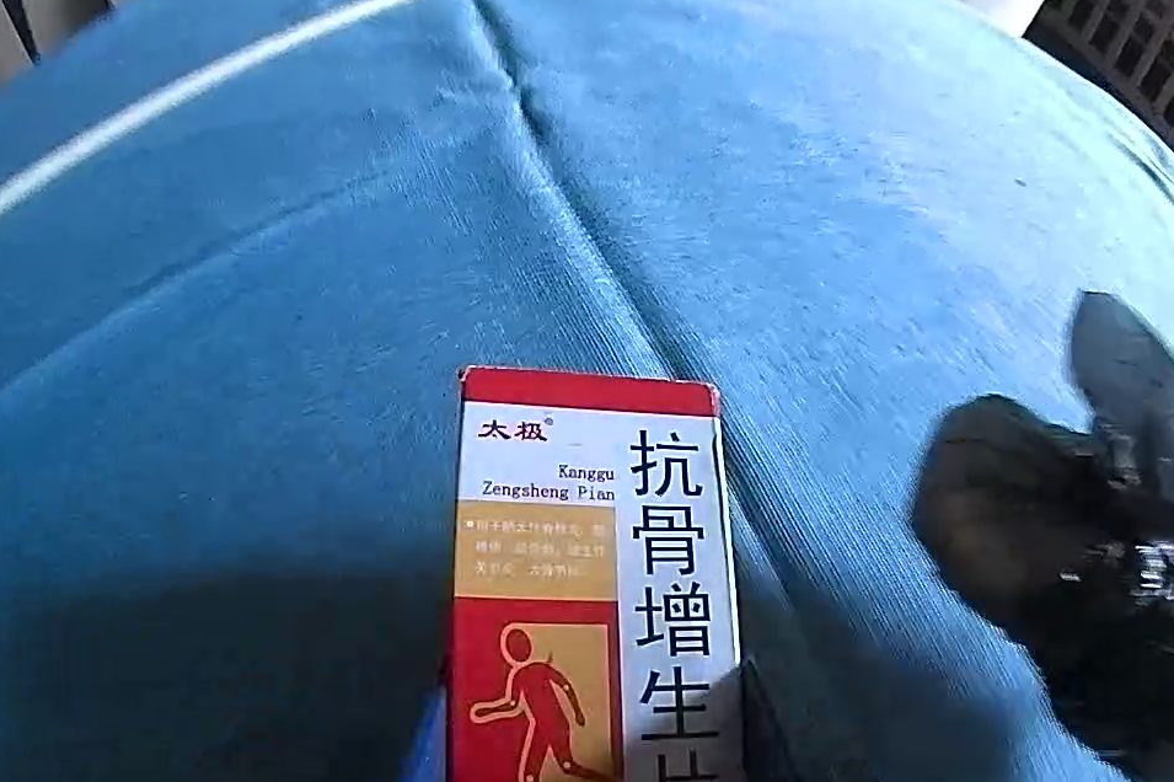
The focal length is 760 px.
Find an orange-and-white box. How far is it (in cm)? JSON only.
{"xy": [595, 687], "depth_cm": 11.1}
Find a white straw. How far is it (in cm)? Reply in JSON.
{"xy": [28, 182], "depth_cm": 25.2}
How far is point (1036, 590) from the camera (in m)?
0.15
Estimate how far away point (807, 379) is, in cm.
23.0
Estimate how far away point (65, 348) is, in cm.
21.2
